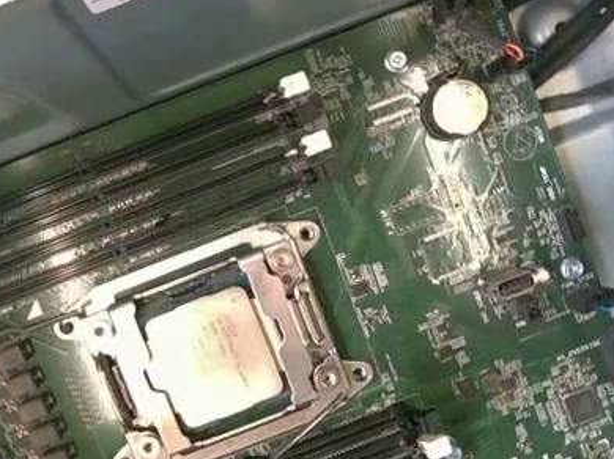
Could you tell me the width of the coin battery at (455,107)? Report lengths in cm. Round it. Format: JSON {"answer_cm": 2}
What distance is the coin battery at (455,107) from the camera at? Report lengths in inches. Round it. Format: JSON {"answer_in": 9}
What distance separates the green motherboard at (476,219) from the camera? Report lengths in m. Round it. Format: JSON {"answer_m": 0.23}
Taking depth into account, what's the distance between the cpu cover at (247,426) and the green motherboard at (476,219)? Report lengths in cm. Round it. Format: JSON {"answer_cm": 11}
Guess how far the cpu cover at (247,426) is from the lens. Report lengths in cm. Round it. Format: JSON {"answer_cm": 22}
